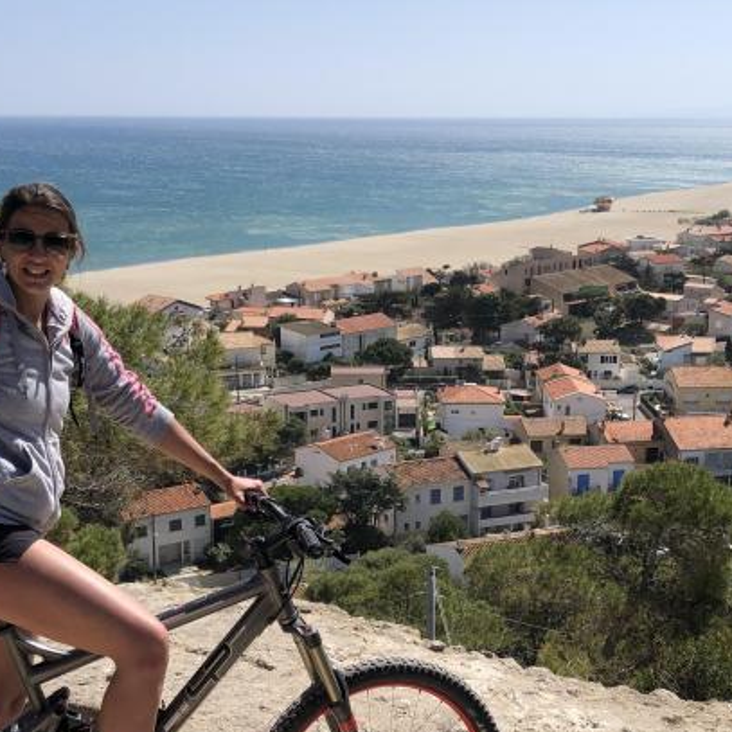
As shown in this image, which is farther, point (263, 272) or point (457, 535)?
point (263, 272)

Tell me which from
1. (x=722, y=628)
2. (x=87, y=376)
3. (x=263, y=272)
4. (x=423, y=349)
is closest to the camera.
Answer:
(x=87, y=376)

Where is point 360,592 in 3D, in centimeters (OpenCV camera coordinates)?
(-7, 287, 1342)

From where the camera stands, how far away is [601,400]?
40.2 m

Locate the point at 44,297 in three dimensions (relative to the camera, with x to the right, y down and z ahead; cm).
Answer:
(-77, -16, 260)

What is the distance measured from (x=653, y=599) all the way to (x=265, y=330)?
3909cm

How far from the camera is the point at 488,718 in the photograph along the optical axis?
10.1ft

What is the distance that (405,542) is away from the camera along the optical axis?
89.1 feet

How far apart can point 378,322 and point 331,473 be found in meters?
23.7

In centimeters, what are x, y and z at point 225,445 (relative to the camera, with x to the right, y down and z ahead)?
(-130, 73, 991)

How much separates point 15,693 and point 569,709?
8.44 ft

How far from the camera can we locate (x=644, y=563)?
13111 mm

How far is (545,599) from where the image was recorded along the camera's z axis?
12.5m

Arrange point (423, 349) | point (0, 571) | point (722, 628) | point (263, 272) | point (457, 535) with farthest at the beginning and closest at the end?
point (263, 272), point (423, 349), point (457, 535), point (722, 628), point (0, 571)

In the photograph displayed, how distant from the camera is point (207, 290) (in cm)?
6002

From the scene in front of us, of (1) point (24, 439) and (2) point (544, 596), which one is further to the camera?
(2) point (544, 596)

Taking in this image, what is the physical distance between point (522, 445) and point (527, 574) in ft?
73.2

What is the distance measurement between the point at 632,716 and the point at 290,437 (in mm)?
30788

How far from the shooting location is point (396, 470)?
3042 cm

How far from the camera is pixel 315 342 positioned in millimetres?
50170

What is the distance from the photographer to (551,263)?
2680 inches

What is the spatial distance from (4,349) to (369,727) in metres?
1.47

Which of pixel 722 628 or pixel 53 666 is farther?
pixel 722 628
